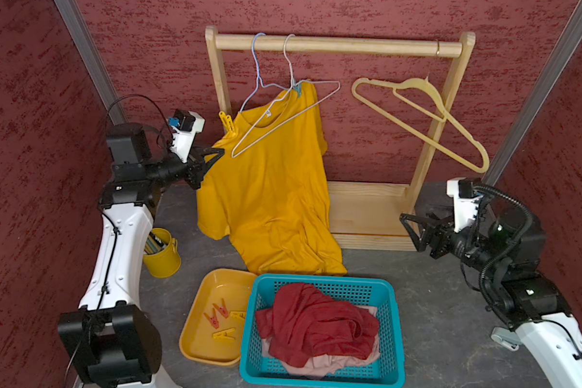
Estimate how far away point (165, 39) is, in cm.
87.5
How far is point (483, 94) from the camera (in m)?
0.991
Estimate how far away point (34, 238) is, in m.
0.729
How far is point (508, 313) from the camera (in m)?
0.512
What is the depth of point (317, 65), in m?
0.919
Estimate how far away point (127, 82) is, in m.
0.968
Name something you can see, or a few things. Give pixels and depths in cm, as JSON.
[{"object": "dark red t-shirt", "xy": [303, 326], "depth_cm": 76.5}, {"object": "pink printed t-shirt", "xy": [323, 366], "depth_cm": 80.3}, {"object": "pink clothespin on red shirt", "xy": [223, 310], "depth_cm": 92.4}, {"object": "yellow clothespin on pink shirt", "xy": [223, 333], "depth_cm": 88.5}, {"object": "teal plastic basket", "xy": [381, 373], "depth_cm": 82.5}, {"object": "yellow plastic tray", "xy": [212, 334], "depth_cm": 88.1}]
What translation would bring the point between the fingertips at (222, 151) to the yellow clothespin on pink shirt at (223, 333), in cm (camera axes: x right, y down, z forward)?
-2.8, 43.5, 12.8
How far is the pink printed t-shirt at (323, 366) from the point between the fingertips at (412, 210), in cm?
40.6
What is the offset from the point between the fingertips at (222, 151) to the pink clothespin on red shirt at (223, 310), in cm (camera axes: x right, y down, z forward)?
-3.6, 38.6, 16.7
